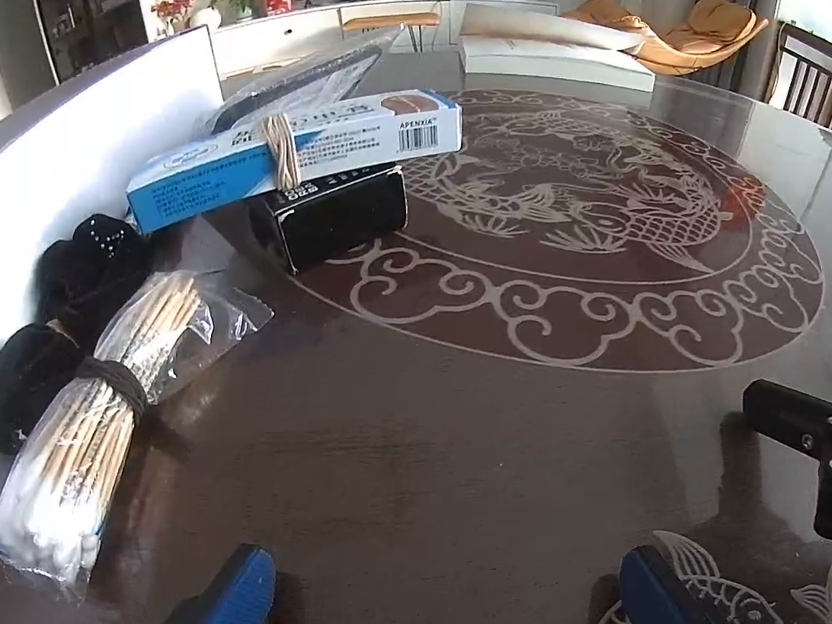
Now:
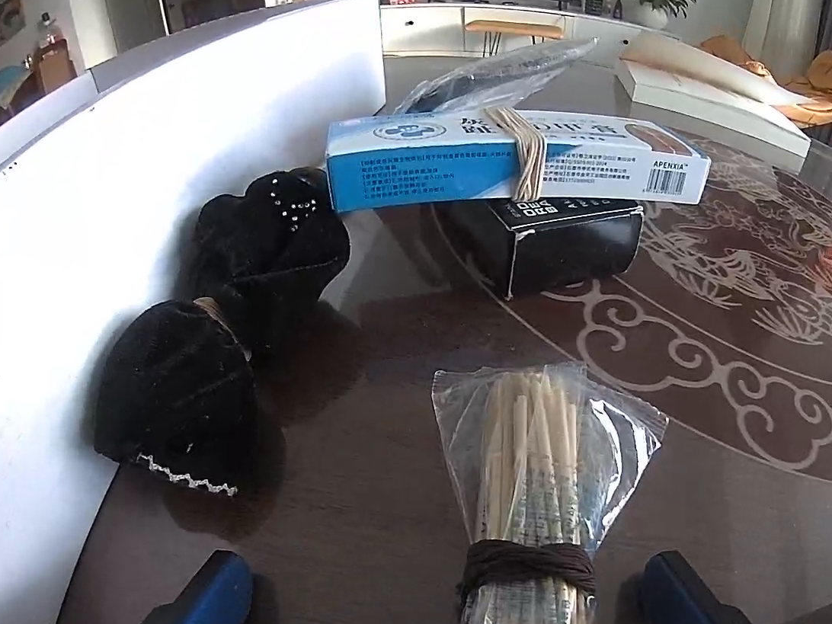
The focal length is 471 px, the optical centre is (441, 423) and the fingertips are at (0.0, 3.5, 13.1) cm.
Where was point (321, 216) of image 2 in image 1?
[128, 241]
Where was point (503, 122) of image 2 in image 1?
[266, 127]
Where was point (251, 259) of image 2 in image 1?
[80, 284]
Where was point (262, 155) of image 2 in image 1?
[103, 193]
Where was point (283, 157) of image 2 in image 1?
[119, 193]
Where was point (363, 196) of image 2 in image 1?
[159, 217]
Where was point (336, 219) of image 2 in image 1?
[140, 242]
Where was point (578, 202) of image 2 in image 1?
[339, 177]
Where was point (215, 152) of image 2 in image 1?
[65, 202]
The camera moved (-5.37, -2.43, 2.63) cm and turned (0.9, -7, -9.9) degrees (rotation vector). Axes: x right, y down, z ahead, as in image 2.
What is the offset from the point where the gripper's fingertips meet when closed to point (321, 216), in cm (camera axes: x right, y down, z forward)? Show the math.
Match in image 1: (128, 241)
Lens distortion: too large to triangulate
Depth by eye ≈ 15.1 cm
Right of the camera ≈ -4.2 cm
Down from the camera ≈ -7.3 cm
Offset = (right, down, depth) − fingertips = (-4.2, -7.3, 15.1) − (0.0, 3.5, 13.1) = (-4.2, -10.8, 2.0) cm
Between the fingers? no
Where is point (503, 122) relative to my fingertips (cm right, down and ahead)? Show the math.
Match in image 1: (266, 127)
Lens distortion: too large to triangulate
Depth by eye ≈ 14.4 cm
Right of the camera ≈ 2.2 cm
Down from the camera ≈ -10.9 cm
Offset = (right, down, depth) − fingertips = (2.2, -10.9, 14.4) − (0.0, 3.5, 13.1) = (2.2, -14.4, 1.3) cm
Between the fingers? no
